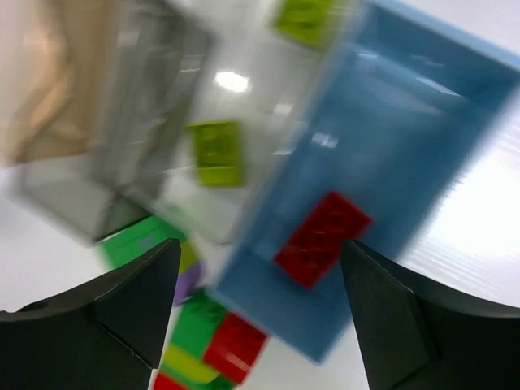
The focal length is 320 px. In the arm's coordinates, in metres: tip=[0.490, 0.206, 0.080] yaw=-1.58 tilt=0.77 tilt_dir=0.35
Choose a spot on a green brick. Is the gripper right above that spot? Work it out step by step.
Green brick: pixel (217, 150)
Spot straight below the gripper: (301, 211)
Offset right in the picture: about -0.054 m
Offset up in the picture: about 0.044 m
Picture right, in the arm's axes = (cos(yaw), sin(yaw)) = (cos(-1.58), sin(-1.58)) = (-0.009, -1.000)
Picture up, in the arm's axes = (-sin(yaw), cos(yaw)) = (1.000, -0.009)
Move = offset right * picture right + offset up * picture up = -0.054 * (-0.009, -1.000) + 0.044 * (1.000, -0.009) = (0.044, 0.054) m
New position = tip + move = (0.490, 0.206) + (0.044, 0.054) = (0.534, 0.260) m
Length of the move = sqrt(0.044^2 + 0.054^2) = 0.070 m
Lined up (within 0.02 m)? 0.070 >= 0.02, so no
